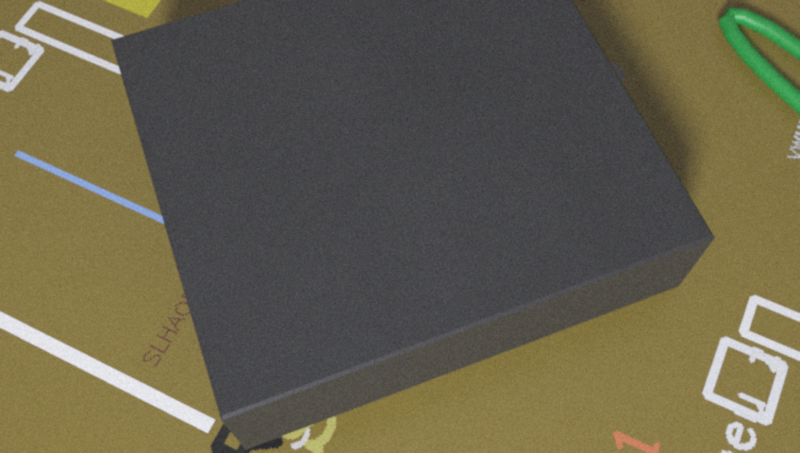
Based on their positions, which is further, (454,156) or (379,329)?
(454,156)

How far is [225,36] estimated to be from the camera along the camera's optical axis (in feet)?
0.799

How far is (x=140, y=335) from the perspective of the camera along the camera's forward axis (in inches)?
9.49

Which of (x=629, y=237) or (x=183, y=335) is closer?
(x=629, y=237)

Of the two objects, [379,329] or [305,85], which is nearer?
[379,329]

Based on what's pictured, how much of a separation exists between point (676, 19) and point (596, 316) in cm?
11.2

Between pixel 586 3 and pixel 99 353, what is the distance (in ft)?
0.623

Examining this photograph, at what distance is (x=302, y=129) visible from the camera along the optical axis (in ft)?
0.754

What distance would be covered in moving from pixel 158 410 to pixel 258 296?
0.050 m

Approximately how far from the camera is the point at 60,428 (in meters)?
0.230

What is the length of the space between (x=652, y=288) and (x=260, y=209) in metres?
0.108

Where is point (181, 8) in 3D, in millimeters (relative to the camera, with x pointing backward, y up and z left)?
(-292, 74, 74)

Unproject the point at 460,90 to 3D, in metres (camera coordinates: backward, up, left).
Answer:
(-0.235, 0.037, -0.017)

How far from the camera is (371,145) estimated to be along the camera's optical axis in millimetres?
227

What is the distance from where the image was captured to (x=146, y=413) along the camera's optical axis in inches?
9.11

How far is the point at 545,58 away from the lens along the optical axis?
23.9 cm

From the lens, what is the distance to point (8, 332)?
242 millimetres
